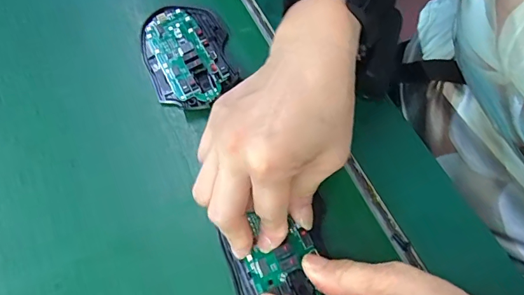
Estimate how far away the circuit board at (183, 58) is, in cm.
35.3
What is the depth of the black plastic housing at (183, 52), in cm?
35.5
